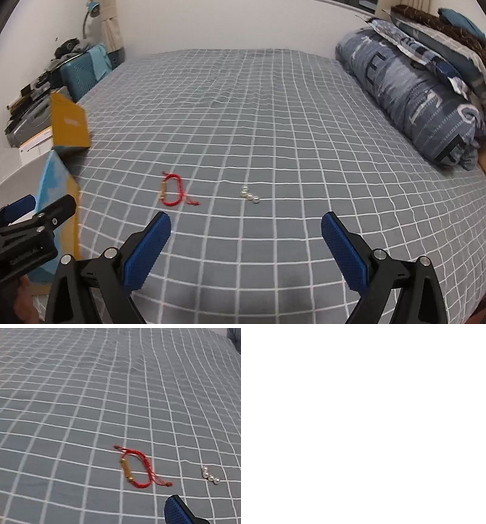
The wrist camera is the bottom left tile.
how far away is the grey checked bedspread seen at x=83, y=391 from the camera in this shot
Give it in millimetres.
Around 464 millimetres.
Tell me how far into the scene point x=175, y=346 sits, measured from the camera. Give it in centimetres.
Roughly 81.9 centimetres.
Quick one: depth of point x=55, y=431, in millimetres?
Roughly 346 millimetres from the viewpoint.
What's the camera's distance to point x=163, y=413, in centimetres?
It's 45.9 centimetres away.
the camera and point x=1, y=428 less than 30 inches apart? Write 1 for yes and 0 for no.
1
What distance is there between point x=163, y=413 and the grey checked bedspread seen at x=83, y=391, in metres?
I get 0.190 metres.
